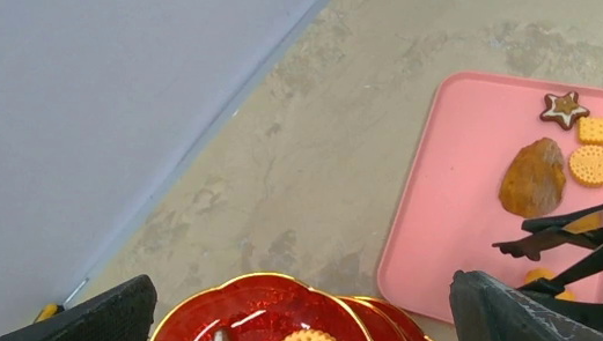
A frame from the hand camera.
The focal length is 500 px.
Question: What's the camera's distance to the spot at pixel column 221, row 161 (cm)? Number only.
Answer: 66.9

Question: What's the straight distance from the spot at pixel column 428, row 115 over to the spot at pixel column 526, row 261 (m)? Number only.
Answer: 0.215

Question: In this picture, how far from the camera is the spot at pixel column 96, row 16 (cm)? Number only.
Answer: 54.4

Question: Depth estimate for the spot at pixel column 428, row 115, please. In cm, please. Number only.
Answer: 61.1

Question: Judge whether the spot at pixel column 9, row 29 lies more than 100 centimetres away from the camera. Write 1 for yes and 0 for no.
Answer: 0

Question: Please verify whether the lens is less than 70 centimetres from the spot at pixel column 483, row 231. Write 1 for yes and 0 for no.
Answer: 1

